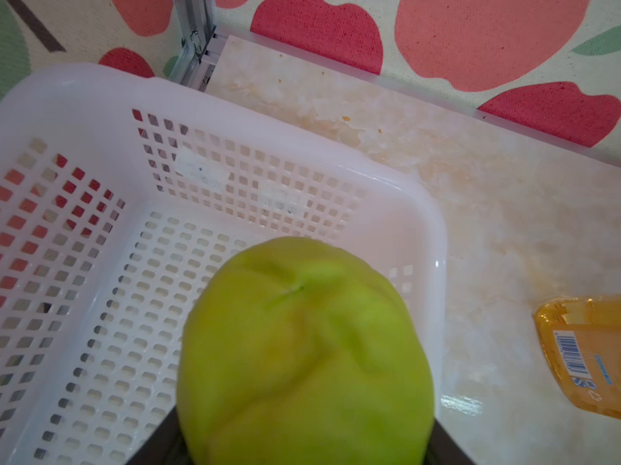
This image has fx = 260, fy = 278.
The distance of pixel (135, 233) from the white basket at (65, 92) is about 0.107 m.
The distance of pixel (472, 179) from pixel (107, 386) is about 0.402 m.
The distance of pixel (576, 28) from pixel (432, 289) is about 0.338 m.
The distance of pixel (160, 317) from pixel (104, 420) is about 0.070 m.
For pixel (472, 179) versus the white basket at (65, 92), closer to the camera is the white basket at (65, 92).
The distance between the lens and pixel (135, 233) is 0.218 m.
The estimated depth of pixel (104, 420) from the camera is 0.181 m.
Seen from the camera, pixel (160, 317) lies at a depth of 0.205 m.
